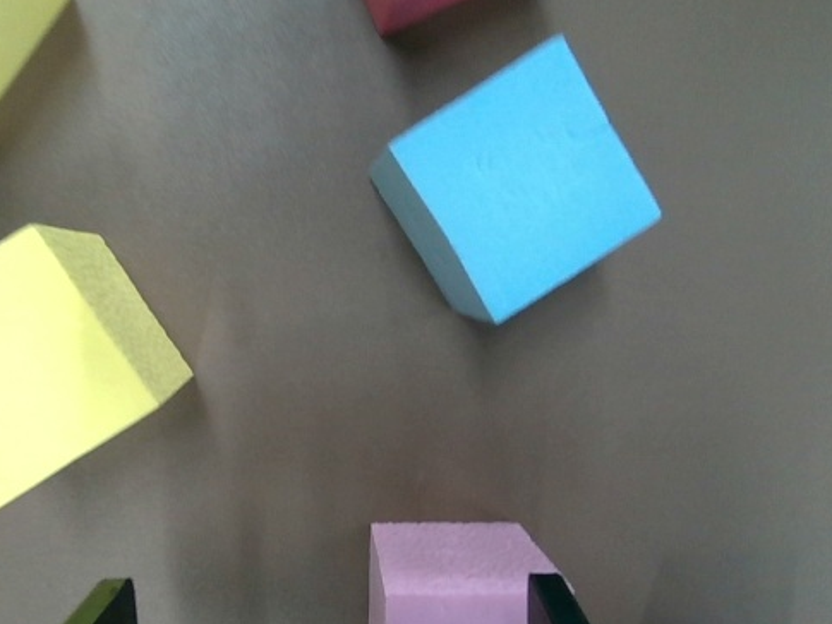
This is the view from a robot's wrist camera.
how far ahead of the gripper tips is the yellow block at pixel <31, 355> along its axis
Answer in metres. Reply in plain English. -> In the gripper's forward direction, the gap from the tips to the yellow block at pixel <31, 355> measures 0.025 m.
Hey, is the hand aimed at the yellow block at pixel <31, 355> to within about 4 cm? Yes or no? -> no
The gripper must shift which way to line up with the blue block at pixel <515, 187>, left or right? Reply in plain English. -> Measured against the claw, the blue block at pixel <515, 187> lies right.
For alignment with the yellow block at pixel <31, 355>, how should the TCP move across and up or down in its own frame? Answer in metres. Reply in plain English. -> Aligning the claw with the yellow block at pixel <31, 355> in the end effector's frame takes 0.084 m left and 0.055 m up.
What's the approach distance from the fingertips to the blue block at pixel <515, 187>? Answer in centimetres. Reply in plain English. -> The forward distance from the fingertips along the tool axis to the blue block at pixel <515, 187> is 3.8 cm.
